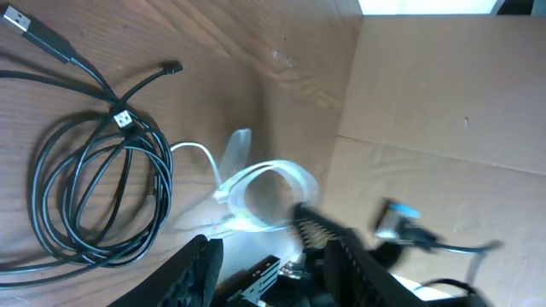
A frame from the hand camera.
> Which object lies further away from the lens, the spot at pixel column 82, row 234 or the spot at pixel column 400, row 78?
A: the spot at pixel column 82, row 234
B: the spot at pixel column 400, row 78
B
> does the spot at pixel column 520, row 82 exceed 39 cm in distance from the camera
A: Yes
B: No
A
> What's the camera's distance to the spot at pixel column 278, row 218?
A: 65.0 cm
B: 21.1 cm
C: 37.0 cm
A
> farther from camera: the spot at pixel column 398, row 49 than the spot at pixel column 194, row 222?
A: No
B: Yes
B
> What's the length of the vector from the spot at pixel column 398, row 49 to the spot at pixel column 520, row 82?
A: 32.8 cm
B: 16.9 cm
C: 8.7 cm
A
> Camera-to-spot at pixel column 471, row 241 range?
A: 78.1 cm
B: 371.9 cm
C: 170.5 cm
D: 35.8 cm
A
